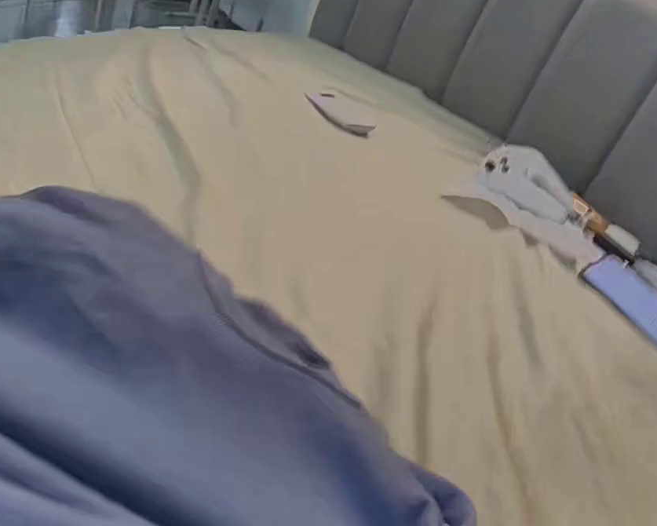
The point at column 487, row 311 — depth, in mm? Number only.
289

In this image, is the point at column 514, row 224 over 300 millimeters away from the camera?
Yes

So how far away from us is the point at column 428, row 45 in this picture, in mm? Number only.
759

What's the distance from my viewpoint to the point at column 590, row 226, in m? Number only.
0.49

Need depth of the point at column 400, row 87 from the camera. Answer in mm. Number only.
784

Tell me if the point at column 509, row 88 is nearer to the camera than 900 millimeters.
Yes

